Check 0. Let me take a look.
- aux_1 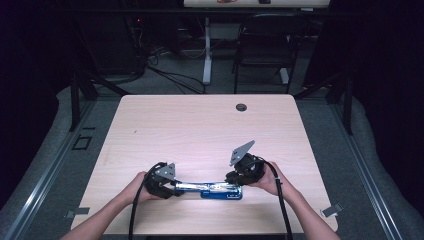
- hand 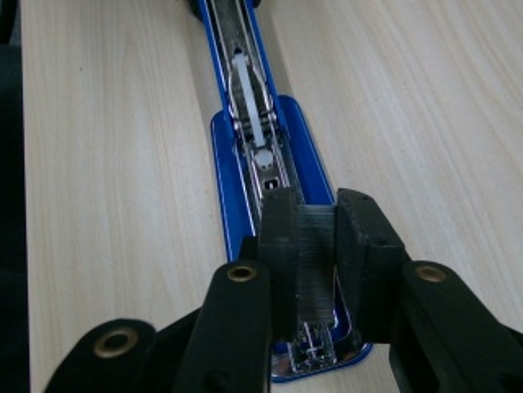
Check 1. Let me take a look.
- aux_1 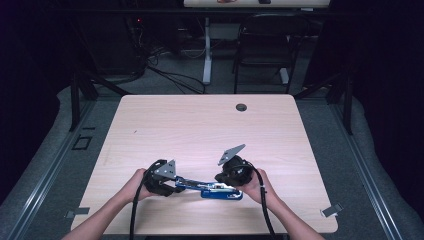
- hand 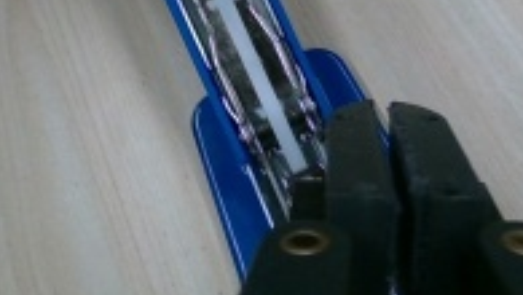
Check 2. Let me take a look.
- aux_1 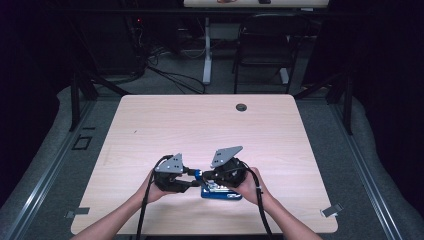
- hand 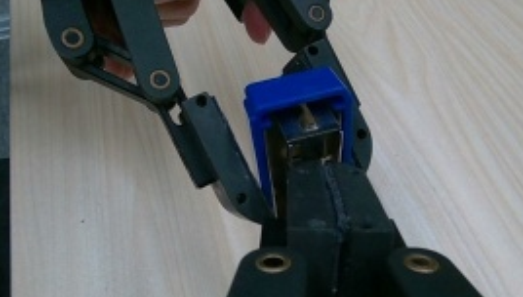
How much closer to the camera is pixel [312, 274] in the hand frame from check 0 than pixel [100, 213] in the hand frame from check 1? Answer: 8.0 cm.
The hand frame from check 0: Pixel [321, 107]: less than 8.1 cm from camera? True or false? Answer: False.
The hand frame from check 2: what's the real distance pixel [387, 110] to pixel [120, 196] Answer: 16.5 cm.
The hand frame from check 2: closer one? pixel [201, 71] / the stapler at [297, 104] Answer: The stapler at [297, 104].
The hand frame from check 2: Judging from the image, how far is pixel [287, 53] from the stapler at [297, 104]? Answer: 18.7 cm.
